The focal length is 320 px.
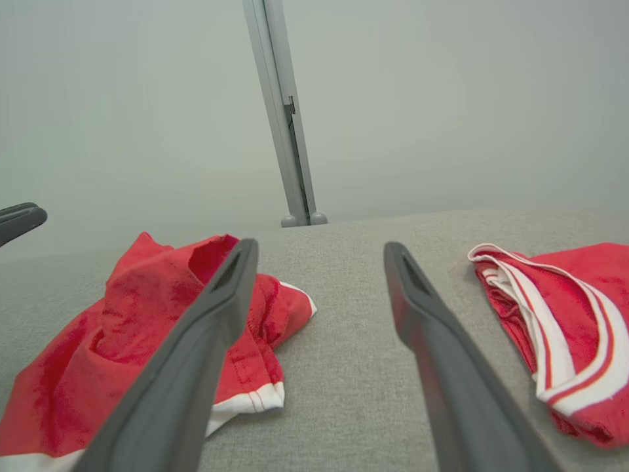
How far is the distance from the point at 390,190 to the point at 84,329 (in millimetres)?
601

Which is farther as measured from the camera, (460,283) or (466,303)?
(460,283)

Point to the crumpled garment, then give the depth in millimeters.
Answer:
[123, 327], 211 millimeters

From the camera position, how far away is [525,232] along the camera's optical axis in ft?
1.14

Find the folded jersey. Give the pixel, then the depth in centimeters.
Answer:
(627,314), 20.1 centimeters

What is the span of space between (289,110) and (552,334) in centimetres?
59.2

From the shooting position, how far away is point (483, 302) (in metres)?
0.26

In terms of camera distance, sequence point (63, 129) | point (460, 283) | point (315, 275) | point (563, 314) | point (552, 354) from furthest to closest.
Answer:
point (63, 129)
point (315, 275)
point (460, 283)
point (563, 314)
point (552, 354)

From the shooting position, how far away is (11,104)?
0.69 m

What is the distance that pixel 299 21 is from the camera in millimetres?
562

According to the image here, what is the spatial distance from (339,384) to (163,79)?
0.67 m

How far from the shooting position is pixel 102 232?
83.9 cm

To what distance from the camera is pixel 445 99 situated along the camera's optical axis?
59.9 centimetres

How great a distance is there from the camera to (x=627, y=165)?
61.5 centimetres

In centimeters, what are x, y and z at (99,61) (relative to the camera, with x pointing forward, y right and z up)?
(63.1, -42.7, 34.7)

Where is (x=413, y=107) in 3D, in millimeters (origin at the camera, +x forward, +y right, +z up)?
(612, 192, 251)

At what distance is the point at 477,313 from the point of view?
0.827ft

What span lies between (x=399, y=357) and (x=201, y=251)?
15.6cm

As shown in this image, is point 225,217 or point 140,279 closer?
point 140,279
